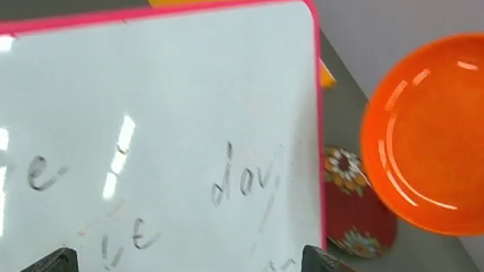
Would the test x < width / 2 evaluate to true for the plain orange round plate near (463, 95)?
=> No
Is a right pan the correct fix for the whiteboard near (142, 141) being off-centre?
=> No
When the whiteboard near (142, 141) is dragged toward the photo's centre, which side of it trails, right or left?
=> Left
